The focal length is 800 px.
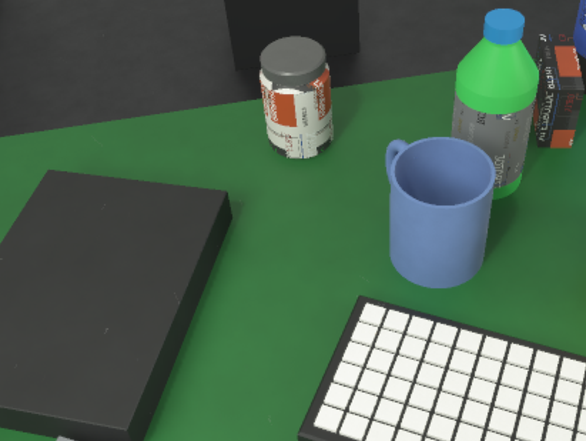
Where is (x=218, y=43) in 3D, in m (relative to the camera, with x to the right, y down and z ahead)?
(-0.182, -0.436, 1.978)

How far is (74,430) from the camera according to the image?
0.563 metres

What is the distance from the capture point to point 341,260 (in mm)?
675

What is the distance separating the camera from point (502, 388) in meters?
0.560

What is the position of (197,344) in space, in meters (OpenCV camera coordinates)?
(-0.075, 0.098, 0.629)

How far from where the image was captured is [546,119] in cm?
72.3

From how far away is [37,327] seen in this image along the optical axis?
1.996 feet

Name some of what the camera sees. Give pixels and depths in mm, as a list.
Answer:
- jar [297,97]: 705 mm

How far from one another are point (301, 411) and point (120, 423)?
0.422 feet

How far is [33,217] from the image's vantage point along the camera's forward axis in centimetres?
69.0

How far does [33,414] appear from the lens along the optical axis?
560mm

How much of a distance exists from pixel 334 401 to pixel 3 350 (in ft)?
0.814

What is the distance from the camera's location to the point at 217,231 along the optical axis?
2.234ft

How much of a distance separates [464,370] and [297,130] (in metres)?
0.276
